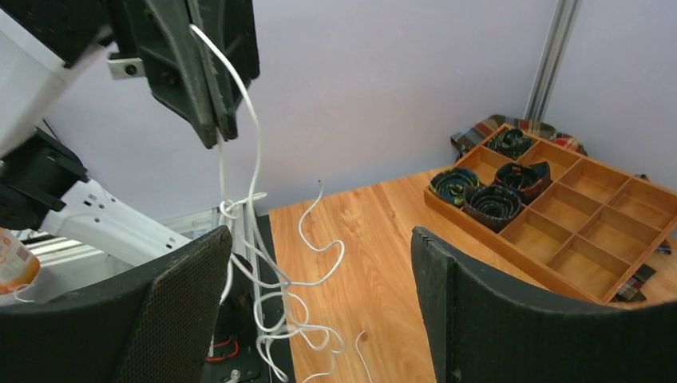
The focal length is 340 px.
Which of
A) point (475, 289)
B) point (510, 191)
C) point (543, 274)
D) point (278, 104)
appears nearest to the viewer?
point (475, 289)

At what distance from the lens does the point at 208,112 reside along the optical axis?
5.21 inches

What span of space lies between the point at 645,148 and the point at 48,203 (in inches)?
36.25

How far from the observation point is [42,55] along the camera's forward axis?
10.05 inches

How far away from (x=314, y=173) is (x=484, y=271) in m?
0.729

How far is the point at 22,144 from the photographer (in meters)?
0.376

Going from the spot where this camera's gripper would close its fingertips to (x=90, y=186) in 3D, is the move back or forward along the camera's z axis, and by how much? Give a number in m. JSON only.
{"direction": "forward", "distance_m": 0.257}

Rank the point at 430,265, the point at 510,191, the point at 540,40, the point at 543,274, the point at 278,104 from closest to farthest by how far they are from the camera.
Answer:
the point at 430,265
the point at 543,274
the point at 510,191
the point at 278,104
the point at 540,40

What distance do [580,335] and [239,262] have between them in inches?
19.44

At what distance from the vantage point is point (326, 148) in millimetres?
779

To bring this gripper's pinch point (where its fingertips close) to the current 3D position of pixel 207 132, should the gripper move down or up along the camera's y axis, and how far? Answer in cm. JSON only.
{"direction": "up", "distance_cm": 4.2}

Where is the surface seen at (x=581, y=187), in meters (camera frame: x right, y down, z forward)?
(0.477, -0.003, 0.659)

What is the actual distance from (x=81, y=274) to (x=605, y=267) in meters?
0.966

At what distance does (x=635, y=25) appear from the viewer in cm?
59.3

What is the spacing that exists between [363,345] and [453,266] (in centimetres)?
48.0

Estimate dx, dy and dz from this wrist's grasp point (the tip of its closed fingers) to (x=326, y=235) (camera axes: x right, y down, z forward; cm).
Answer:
(-1.1, 7.6, 55.7)

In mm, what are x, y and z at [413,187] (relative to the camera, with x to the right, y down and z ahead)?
(179, -5, 790)

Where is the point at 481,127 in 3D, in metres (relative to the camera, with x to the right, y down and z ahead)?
(0.352, -0.149, 0.821)

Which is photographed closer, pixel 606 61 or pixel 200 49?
pixel 200 49

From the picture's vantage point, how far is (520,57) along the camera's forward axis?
756 mm

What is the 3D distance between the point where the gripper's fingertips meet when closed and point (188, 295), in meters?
0.061

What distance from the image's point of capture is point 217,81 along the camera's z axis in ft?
0.435

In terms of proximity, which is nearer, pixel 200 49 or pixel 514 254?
pixel 200 49

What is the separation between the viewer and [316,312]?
576mm

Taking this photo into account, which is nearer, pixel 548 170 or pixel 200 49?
pixel 200 49

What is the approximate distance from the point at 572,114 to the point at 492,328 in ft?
2.854

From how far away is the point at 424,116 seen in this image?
0.789 m
